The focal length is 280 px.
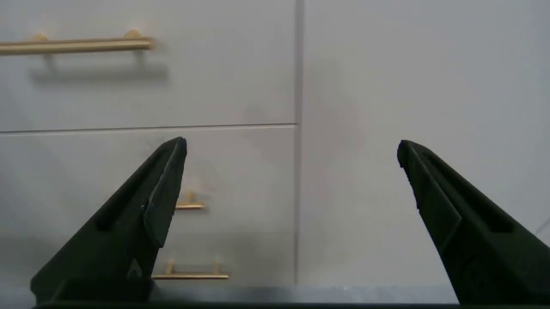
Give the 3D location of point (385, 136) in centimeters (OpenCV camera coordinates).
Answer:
(14.7, -2.2, 36.5)

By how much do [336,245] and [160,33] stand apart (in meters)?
0.474

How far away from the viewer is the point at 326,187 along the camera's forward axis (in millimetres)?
431

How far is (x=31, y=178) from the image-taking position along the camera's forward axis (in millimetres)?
401

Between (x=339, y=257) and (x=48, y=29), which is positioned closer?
(x=48, y=29)

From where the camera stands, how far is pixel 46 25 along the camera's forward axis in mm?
260

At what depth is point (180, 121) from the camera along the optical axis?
13.41 inches

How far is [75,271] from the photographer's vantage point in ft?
0.211

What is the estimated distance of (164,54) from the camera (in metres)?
0.284

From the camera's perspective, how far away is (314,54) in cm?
28.7

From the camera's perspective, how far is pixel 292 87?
31.3cm

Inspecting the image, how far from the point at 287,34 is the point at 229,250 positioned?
1.396 feet

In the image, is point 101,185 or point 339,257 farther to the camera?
point 339,257

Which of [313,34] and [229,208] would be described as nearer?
[313,34]

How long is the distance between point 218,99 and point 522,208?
0.548m

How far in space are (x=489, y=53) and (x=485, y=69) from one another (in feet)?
0.065

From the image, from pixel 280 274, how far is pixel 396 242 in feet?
0.851

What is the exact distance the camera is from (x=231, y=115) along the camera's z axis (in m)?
0.337

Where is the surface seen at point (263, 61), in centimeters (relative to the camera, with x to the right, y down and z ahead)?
(-1.0, -9.6, 29.2)

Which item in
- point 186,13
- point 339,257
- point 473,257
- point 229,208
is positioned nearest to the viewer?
point 473,257

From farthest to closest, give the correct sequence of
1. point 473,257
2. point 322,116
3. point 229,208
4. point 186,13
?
point 229,208
point 322,116
point 186,13
point 473,257

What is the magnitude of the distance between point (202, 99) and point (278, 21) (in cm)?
12.1

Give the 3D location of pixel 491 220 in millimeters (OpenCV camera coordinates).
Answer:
(64, 19, 81)
